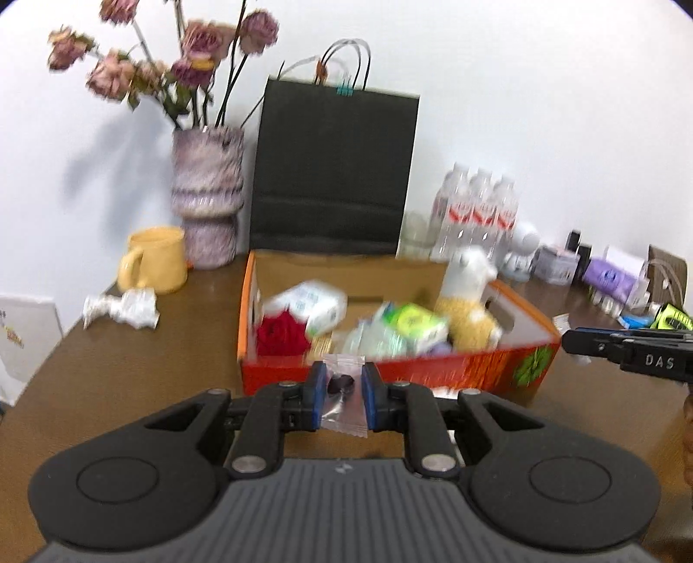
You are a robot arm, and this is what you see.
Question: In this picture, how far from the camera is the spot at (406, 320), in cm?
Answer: 35.6 centimeters.

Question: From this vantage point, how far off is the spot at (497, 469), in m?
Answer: 0.053 meters.

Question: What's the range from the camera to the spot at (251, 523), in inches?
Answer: 1.6 inches.

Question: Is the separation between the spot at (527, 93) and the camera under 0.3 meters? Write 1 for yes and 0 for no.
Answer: 0

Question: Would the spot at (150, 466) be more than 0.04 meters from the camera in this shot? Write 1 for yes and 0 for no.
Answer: 1

